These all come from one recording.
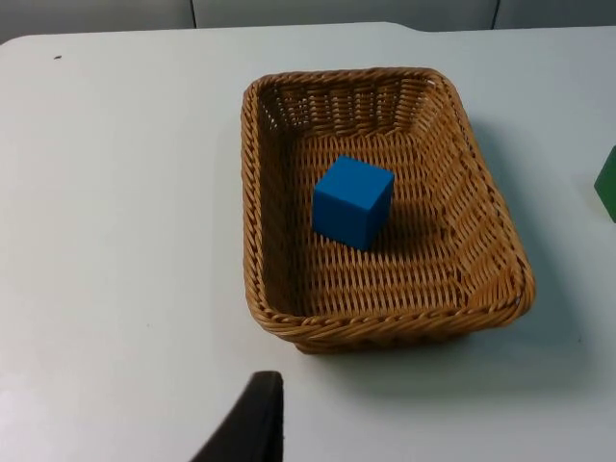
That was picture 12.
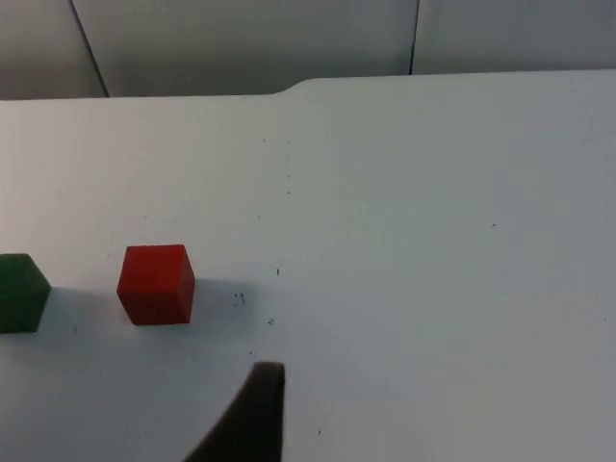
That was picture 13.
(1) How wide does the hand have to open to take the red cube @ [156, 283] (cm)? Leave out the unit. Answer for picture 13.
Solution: 6.6
